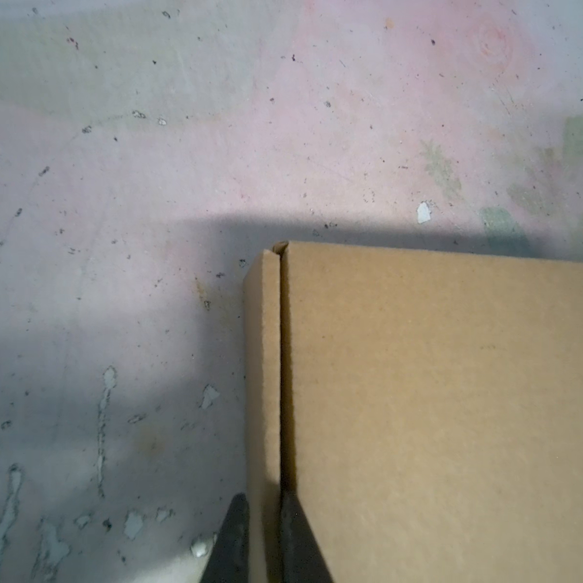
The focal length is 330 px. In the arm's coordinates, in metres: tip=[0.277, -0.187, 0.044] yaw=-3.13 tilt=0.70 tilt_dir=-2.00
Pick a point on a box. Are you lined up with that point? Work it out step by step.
Box: pixel (488, 413)
Going straight down, the gripper lands at: (224, 471)
Error right in the image ≈ 0.085 m
Error up in the image ≈ 0.021 m
Image right, in the arm's axes = (cos(yaw), sin(yaw)) = (cos(-3.13), sin(-3.13)) = (-1.000, -0.012)
Image up, in the arm's axes = (-sin(yaw), cos(yaw)) = (0.012, -1.000)
Move = error right * image right + error up * image up = 0.085 * (-1.000, -0.012) + 0.021 * (0.012, -1.000) = (-0.085, -0.022) m
New position = tip + move = (0.277, -0.187) + (-0.085, -0.022) = (0.192, -0.209) m
Distance to move = sqrt((-0.085)^2 + (-0.022)^2) = 0.088 m
Lined up (within 0.02 m)? 0.088 >= 0.02, so no
